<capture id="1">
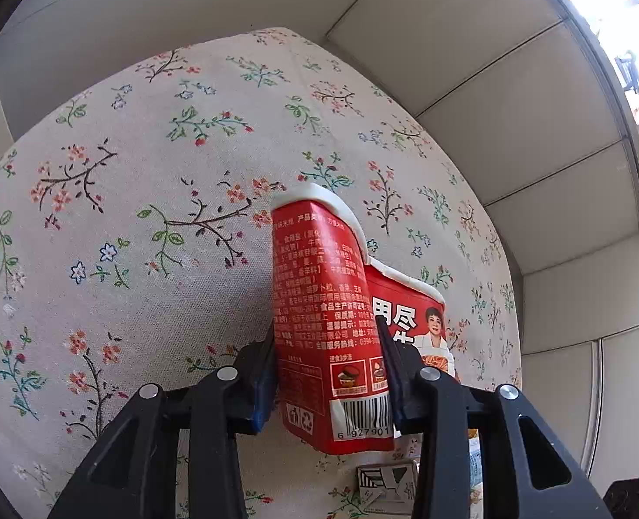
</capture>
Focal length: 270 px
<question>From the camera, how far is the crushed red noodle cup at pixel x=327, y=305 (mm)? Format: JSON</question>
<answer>{"result_mm": 82}</answer>
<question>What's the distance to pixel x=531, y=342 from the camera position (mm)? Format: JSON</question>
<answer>{"result_mm": 695}</answer>
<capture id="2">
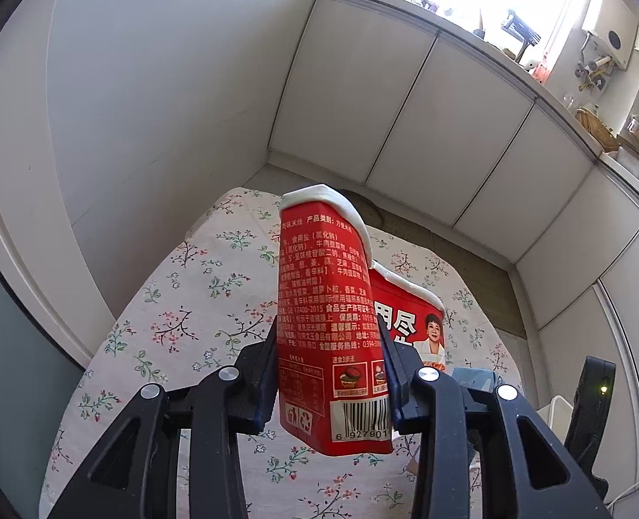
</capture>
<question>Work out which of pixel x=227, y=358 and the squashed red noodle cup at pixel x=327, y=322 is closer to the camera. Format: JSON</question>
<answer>{"result": "squashed red noodle cup at pixel x=327, y=322"}</answer>
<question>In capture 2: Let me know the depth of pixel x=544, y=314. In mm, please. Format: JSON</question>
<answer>{"result_mm": 731}</answer>
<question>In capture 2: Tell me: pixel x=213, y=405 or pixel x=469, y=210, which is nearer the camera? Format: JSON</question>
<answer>{"result": "pixel x=213, y=405"}</answer>
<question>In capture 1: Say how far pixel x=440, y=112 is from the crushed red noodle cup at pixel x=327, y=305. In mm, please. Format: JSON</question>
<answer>{"result_mm": 823}</answer>
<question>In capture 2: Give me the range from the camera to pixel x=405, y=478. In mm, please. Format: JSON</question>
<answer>{"result_mm": 209}</answer>
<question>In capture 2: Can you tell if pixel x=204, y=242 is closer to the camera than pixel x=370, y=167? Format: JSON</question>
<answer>{"result": true}</answer>
